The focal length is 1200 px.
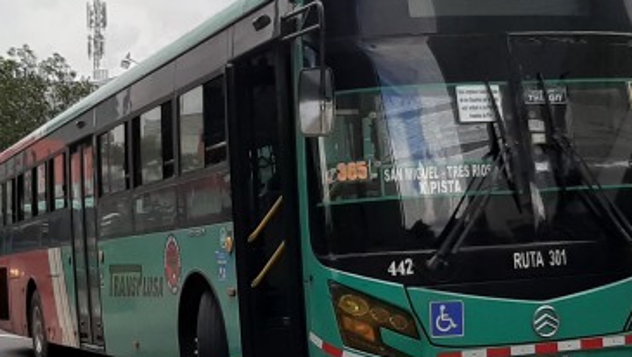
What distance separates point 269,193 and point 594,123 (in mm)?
2426

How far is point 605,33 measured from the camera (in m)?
7.94

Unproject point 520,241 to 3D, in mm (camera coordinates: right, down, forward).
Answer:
(1284, 397, 7488)

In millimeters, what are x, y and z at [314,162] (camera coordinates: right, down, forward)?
(-10, -104, 7548)

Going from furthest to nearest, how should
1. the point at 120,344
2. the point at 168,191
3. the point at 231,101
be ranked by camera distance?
1. the point at 120,344
2. the point at 168,191
3. the point at 231,101

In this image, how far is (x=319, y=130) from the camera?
23.4ft

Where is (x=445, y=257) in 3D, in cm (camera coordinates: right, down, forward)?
(80, 49, 735)

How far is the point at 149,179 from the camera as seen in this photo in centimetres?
1117

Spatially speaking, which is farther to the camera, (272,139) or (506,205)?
(272,139)

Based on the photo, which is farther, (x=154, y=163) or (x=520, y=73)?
(x=154, y=163)

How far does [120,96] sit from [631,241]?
20.7ft

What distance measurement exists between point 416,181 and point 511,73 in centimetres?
98

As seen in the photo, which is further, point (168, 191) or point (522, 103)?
point (168, 191)

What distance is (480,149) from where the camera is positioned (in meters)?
7.50

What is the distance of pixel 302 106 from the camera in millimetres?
7190

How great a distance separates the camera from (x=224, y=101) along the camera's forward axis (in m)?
9.25

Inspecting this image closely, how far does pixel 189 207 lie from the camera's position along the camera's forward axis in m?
9.93

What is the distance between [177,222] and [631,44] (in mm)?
4211

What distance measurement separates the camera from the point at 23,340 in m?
21.7

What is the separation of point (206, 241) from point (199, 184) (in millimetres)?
496

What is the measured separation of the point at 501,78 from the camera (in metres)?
7.65

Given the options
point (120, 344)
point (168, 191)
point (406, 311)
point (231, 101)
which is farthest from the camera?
point (120, 344)

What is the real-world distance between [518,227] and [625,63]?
1404 mm
